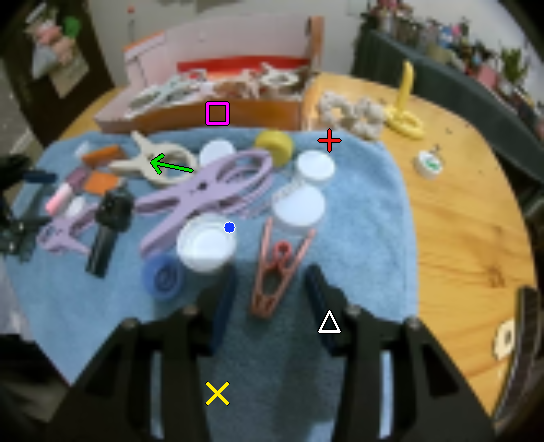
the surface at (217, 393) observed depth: 8.6 cm
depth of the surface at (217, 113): 15.5 cm
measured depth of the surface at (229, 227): 12.8 cm
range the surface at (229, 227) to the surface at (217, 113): 9.7 cm
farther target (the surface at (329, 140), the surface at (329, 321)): the surface at (329, 140)
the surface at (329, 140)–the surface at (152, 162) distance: 15.0 cm
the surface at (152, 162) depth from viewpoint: 15.5 cm
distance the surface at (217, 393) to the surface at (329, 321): 8.2 cm
